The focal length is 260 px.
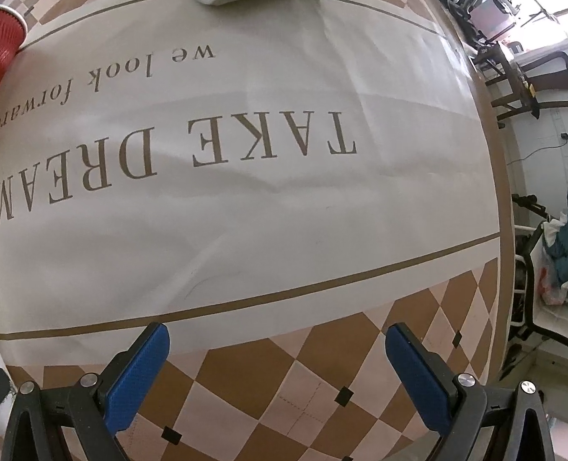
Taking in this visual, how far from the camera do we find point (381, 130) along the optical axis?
0.154m

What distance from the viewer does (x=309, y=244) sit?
14.0cm

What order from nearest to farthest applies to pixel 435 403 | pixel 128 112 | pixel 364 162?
1. pixel 435 403
2. pixel 128 112
3. pixel 364 162

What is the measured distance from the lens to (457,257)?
17.4 cm

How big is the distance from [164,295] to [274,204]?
2.92 inches

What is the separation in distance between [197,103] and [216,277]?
0.311 ft

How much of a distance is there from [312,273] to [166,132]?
11.0cm

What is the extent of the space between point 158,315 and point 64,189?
90 millimetres

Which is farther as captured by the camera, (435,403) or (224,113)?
(224,113)

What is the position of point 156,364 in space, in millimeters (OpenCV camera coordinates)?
(-53, 55, 88)

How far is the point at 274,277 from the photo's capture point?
0.440ft

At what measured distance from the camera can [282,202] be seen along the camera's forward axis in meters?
0.136

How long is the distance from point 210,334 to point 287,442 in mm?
102

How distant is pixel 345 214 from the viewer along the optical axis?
146 millimetres

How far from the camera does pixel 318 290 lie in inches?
5.55

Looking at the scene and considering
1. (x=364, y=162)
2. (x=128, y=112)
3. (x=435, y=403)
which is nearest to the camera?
(x=435, y=403)

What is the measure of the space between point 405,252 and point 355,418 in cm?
12.8

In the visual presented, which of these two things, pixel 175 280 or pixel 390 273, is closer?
pixel 175 280

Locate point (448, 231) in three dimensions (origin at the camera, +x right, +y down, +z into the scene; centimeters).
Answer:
(12.7, -0.2, 17.1)

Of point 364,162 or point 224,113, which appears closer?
point 224,113

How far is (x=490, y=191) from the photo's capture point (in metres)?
0.191

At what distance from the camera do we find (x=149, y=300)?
11.7 centimetres

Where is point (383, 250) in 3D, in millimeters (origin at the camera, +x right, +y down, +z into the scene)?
(62, 12, 153)
